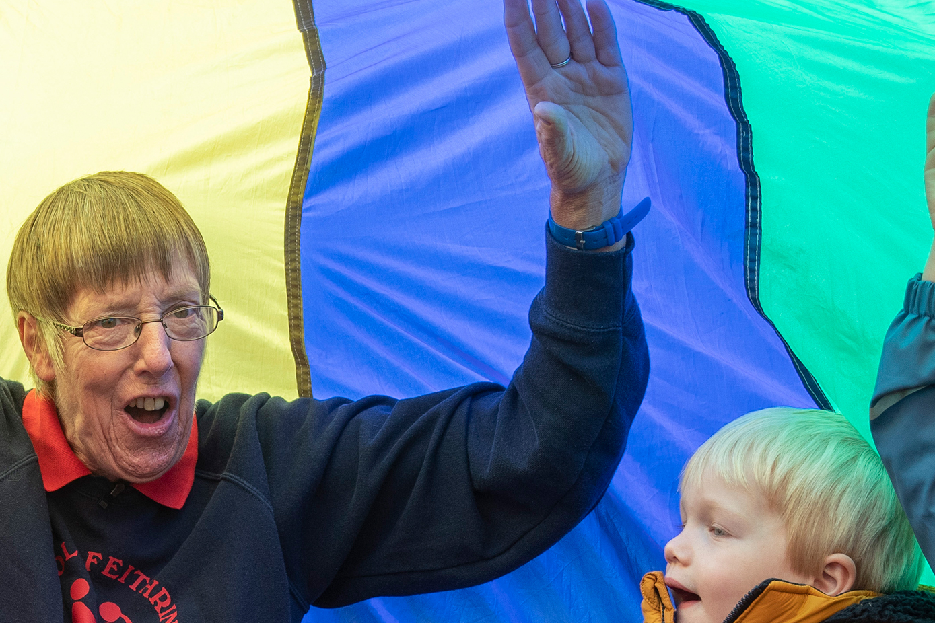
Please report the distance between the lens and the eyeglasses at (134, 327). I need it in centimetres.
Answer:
201.8
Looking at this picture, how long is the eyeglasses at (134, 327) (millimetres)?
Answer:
132
